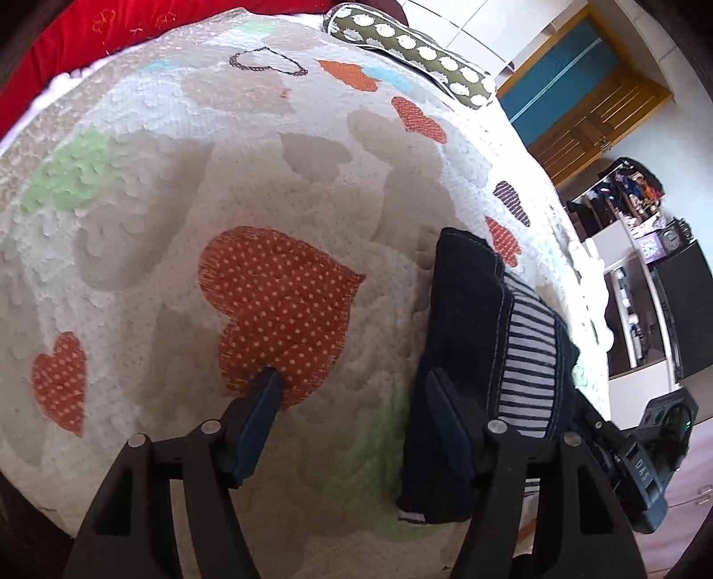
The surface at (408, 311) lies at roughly 6.5 inches from the camera.
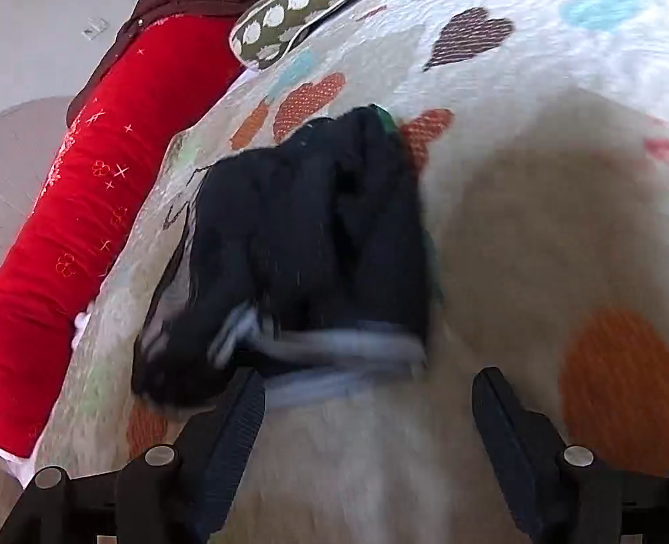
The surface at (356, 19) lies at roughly 17.6 inches from the camera.
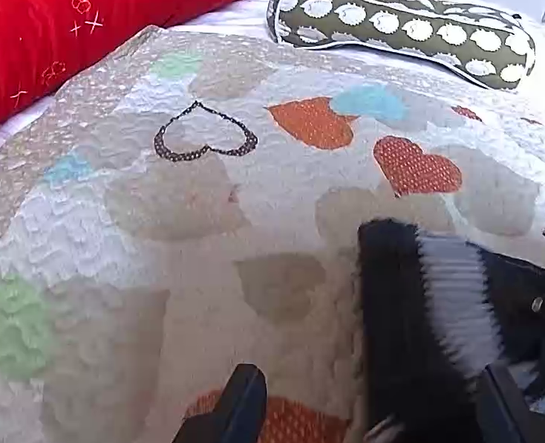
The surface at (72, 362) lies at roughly 9.9 inches from the camera.
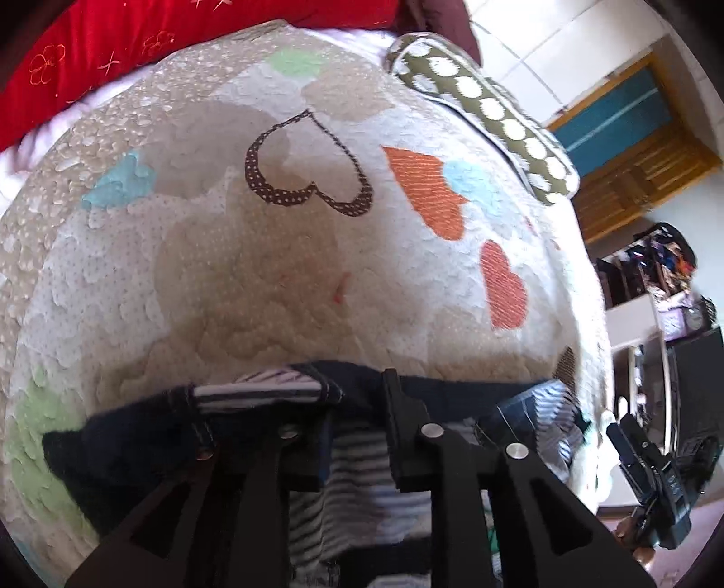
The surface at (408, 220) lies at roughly 8.4 inches from the camera.
